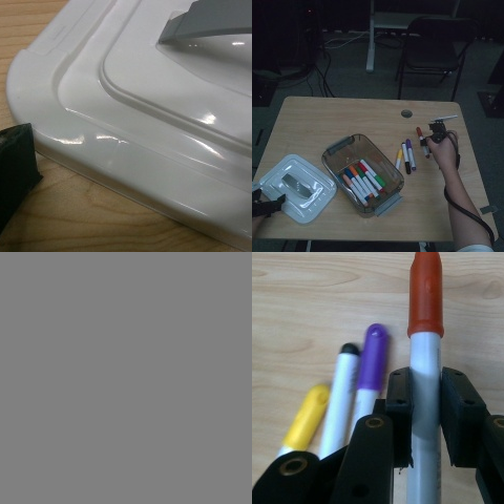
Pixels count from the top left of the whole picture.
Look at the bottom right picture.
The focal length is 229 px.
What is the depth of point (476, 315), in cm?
15.6
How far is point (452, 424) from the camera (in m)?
0.08
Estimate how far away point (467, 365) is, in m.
0.15
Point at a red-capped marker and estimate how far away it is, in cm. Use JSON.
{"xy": [424, 331], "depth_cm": 10.3}
